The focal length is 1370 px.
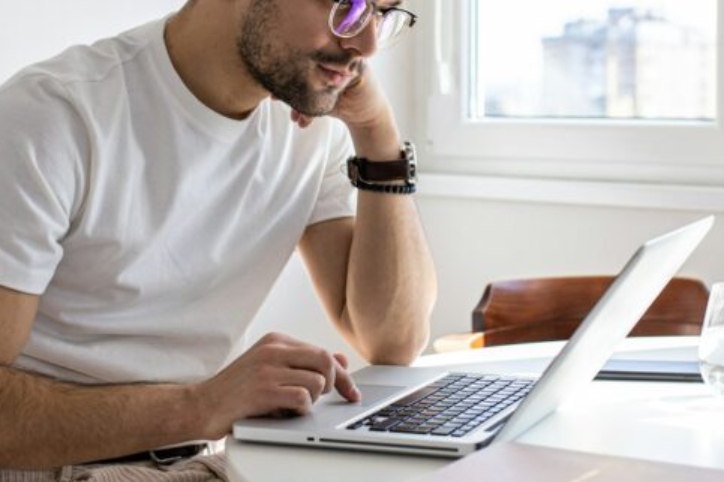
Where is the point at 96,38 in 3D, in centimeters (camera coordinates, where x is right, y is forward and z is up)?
(-51, 270, 40)

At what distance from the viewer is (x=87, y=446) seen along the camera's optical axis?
1.47m

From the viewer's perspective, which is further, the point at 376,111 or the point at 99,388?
the point at 376,111

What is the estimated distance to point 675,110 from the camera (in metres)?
2.82

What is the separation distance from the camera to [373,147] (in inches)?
75.2

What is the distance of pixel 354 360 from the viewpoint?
10.2 ft

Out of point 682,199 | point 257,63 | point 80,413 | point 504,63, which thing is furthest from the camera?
point 504,63

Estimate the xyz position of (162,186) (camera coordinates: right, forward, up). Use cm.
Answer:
(-24, 170, 7)

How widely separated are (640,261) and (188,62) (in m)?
0.75

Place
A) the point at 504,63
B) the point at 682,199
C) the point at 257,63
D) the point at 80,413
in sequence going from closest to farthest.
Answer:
the point at 80,413, the point at 257,63, the point at 682,199, the point at 504,63

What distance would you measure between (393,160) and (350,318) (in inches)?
8.9

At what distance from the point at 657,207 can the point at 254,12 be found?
124 cm

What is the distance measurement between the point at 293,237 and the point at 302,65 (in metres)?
0.25

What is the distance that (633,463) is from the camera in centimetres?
110

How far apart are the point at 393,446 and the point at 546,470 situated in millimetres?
213

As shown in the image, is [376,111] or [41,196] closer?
[41,196]

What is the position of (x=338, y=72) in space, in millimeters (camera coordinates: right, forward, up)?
(-31, 1769, 217)

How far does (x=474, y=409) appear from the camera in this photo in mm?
1385

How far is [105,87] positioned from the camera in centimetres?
167

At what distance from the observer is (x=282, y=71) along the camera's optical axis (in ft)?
5.74

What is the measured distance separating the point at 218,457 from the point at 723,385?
1.94 feet

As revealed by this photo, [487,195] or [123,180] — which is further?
[487,195]

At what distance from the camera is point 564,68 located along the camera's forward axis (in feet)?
9.95
